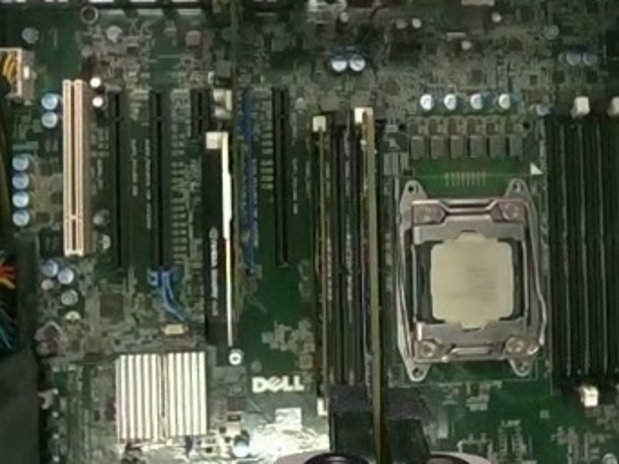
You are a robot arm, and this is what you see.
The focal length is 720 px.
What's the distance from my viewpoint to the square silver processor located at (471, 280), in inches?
14.4
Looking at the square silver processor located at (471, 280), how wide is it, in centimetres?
4.3
